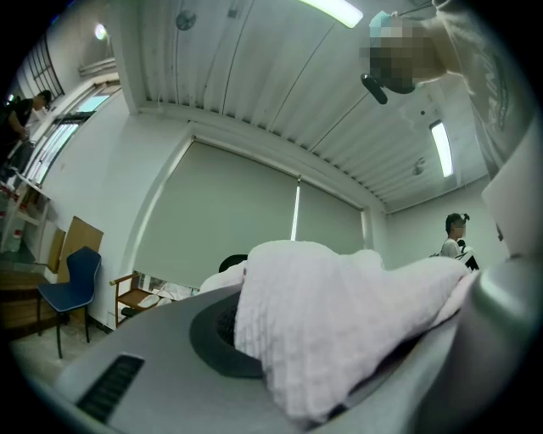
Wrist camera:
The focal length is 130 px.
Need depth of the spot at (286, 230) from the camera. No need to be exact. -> Maybe 175 centimetres.
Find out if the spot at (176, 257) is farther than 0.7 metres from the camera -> yes
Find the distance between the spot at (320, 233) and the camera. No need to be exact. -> The spot at (320, 233) sits about 197 centimetres away.
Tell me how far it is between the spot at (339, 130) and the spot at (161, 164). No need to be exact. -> I get 233 centimetres.
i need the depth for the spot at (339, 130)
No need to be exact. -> Roughly 150 centimetres.
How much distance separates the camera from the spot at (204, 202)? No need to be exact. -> Close to 142 centimetres.
